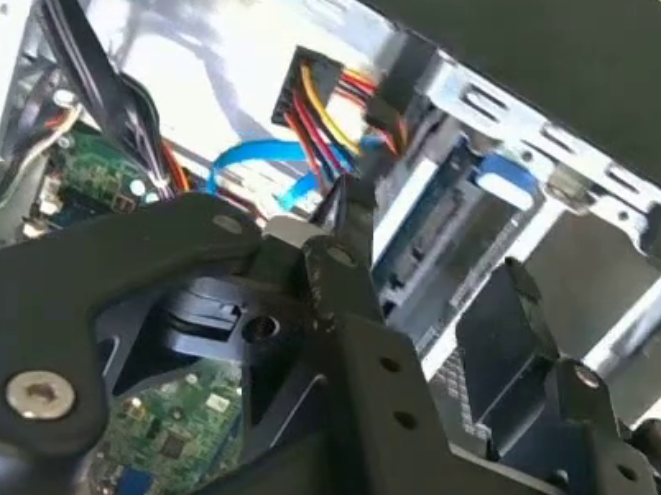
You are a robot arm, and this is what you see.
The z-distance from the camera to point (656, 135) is 16.4 centimeters.
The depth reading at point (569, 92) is 16.3 centimeters.
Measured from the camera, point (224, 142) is 36.7 centimeters away.
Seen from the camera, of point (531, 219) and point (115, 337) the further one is point (531, 219).
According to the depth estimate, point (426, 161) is 20.3 centimeters from the camera.
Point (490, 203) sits 20.0 centimeters from the camera.
